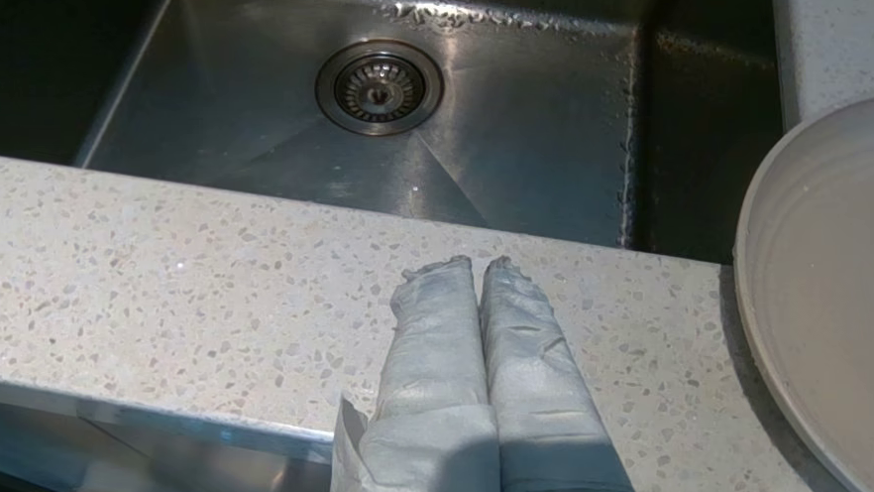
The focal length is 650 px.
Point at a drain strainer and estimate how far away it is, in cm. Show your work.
Location: (381, 81)
Endpoints: (316, 88), (441, 88)
Apparent size = 441 - 316 = 125 px
Real size ~ 11.7 cm
Depth = focal length * real size / apparent size = 650 * 11.7 / 125 = 60.8 cm
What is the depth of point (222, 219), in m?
0.272
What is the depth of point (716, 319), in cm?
25.2
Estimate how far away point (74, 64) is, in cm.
53.7
